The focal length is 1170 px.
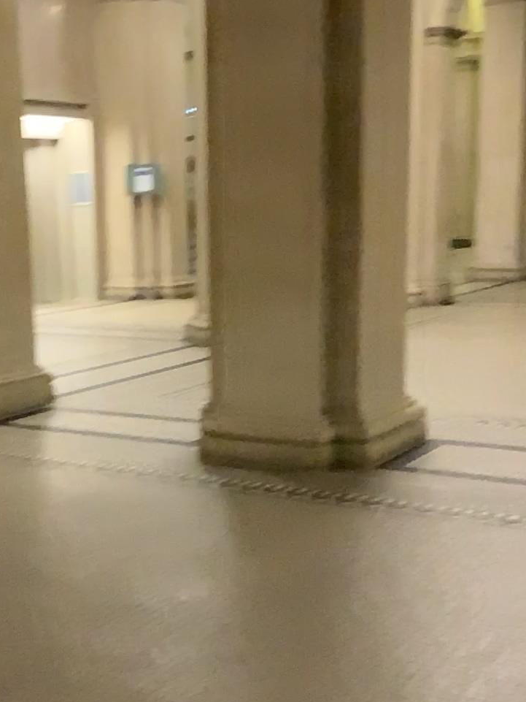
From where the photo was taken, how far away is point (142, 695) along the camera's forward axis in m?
3.21

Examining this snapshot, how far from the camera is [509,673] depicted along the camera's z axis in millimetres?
3384

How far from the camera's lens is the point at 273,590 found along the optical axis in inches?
161

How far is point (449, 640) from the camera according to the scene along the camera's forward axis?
3.64 m

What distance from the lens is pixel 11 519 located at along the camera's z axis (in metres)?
4.85

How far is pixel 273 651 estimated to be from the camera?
3542 millimetres
